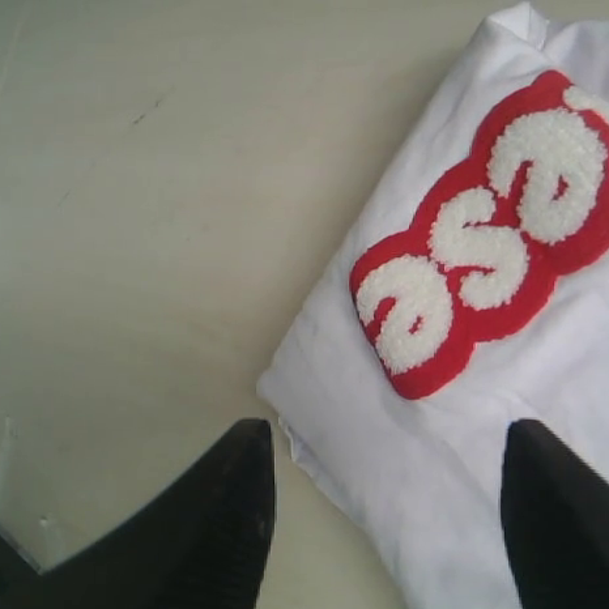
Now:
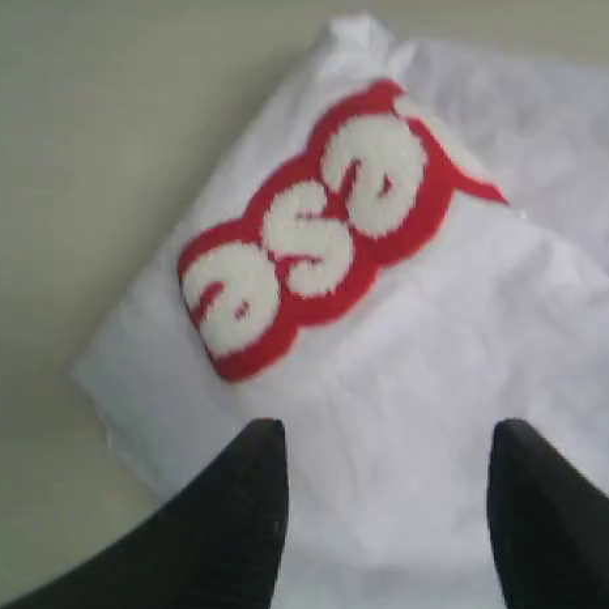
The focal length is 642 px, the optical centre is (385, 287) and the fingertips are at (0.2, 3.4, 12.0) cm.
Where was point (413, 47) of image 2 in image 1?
[574, 31]
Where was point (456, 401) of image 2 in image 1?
out of view
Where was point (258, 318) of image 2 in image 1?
[432, 332]
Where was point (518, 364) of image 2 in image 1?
out of view
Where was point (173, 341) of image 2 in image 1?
[350, 357]
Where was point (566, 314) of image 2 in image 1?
out of view
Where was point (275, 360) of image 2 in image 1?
[452, 375]
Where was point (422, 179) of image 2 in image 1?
[603, 177]
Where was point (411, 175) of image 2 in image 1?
[589, 173]
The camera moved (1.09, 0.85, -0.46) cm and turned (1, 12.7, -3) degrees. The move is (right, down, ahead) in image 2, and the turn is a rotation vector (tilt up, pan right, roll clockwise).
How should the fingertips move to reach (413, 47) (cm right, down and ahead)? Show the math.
Same point in image 1: (574, 31)
Lens distortion: small, but there's too little parallax to triangulate reliably
Depth ≈ 30.6 cm
Right of the camera = (x − centre x) × depth ÷ focal length = (413 − 385) × 30.6 ÷ 642 = 1.3 cm
Down from the camera = (y − centre y) × depth ÷ focal length = (47 − 287) × 30.6 ÷ 642 = -11.4 cm
From the fingertips = (right, down, depth) − fingertips = (1.3, -11.4, 30.6) − (0.2, 3.4, 12.0) = (1.1, -14.8, 18.6) cm
Would closing now pinch that exact spot? no
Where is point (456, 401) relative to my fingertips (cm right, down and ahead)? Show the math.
Same point in image 1: out of view, so can't triangulate
Depth ≈ 21.5 cm
Right of the camera = (x − centre x) × depth ÷ focal length = (456 − 385) × 21.5 ÷ 642 = 2.4 cm
Down from the camera = (y − centre y) × depth ÷ focal length = (401 − 287) × 21.5 ÷ 642 = 3.8 cm
From the fingertips = (right, down, depth) − fingertips = (2.4, 3.8, 21.5) − (0.2, 3.4, 12.0) = (2.2, 0.4, 9.5) cm
Would closing now pinch that exact spot? no
